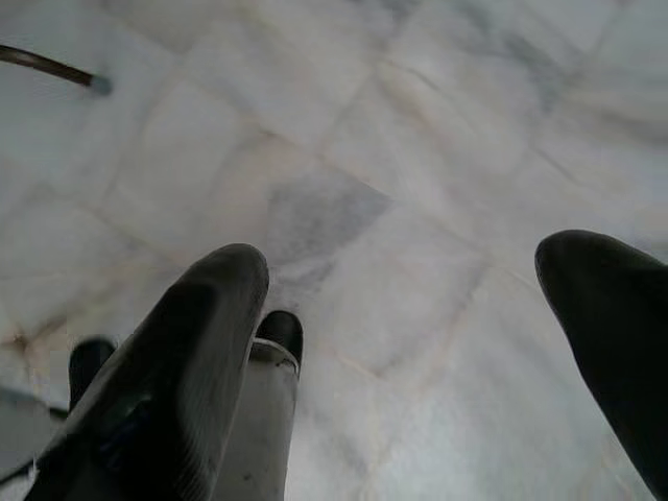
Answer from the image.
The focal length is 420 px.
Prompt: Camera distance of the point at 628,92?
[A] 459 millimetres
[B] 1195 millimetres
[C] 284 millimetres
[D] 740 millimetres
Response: [D] 740 millimetres

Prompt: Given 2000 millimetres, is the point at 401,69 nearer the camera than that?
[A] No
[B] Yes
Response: [B] Yes

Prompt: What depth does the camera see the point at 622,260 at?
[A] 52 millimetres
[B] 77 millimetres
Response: [B] 77 millimetres

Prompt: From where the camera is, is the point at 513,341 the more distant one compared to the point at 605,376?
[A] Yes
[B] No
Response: [A] Yes

